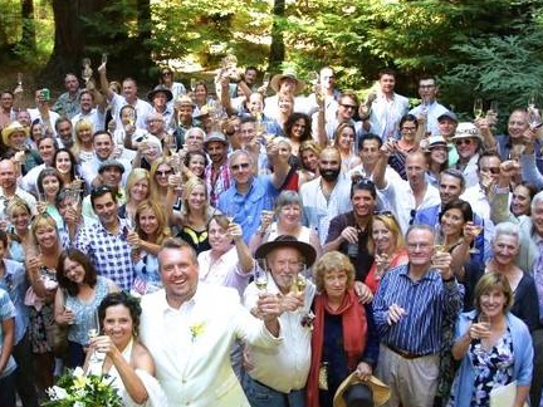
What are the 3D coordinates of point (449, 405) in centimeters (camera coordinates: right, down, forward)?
(138, 158, 506)

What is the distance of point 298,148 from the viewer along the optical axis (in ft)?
25.1

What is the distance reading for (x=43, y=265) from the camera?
5.37 meters

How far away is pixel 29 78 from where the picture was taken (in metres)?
18.2

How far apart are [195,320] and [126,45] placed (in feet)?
43.5

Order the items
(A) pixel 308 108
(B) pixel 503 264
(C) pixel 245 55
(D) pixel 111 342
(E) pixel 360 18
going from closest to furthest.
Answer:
(D) pixel 111 342
(B) pixel 503 264
(A) pixel 308 108
(E) pixel 360 18
(C) pixel 245 55

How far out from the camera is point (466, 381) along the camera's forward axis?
490cm

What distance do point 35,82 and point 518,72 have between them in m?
11.3

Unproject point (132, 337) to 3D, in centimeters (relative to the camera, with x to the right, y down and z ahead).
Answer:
(-87, 83, 393)

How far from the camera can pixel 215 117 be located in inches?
349

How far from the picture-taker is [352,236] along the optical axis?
17.8 feet

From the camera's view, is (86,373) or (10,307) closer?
(86,373)

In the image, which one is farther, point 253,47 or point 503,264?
point 253,47

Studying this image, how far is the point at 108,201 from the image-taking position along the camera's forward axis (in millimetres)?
5760

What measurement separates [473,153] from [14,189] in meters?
4.93

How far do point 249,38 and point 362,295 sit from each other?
54.1ft

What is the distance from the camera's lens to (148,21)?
52.7 feet

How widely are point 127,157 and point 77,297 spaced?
3083mm

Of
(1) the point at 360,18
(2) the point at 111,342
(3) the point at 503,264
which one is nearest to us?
(2) the point at 111,342

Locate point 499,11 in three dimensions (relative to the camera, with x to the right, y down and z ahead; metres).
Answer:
(3.93, -3.31, 11.79)

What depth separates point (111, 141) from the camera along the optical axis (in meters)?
7.65

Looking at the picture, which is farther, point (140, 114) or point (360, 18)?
point (360, 18)

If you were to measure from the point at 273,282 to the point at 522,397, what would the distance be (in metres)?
2.02
